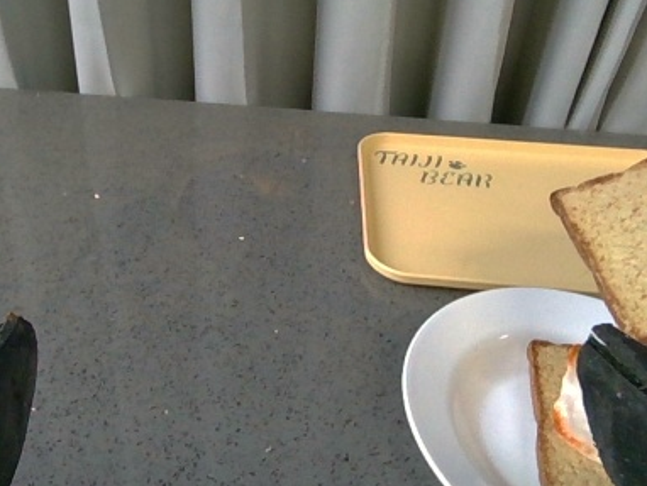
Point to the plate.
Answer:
(463, 408)

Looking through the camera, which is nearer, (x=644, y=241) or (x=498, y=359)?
(x=644, y=241)

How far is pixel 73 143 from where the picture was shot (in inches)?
25.56

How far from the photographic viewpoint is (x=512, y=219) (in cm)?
58.6

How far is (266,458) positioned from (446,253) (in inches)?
9.24

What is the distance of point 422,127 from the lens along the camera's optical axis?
2.373 feet

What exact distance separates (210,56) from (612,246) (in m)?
0.47

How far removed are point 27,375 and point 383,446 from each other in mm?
314

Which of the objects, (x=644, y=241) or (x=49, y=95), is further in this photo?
(x=49, y=95)

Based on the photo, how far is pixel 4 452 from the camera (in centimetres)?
8.7

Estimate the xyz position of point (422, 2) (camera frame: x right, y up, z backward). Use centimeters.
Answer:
(10.0, 24.4, -68.6)

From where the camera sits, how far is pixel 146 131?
682 millimetres

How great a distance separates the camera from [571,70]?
0.70m

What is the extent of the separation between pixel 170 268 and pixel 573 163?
15.85 inches

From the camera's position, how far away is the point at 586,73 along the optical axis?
2.324 ft

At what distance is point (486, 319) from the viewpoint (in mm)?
444

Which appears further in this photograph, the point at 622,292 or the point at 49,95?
the point at 49,95

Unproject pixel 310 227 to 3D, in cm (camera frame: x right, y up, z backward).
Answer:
(-1.1, 1.3, -55.7)
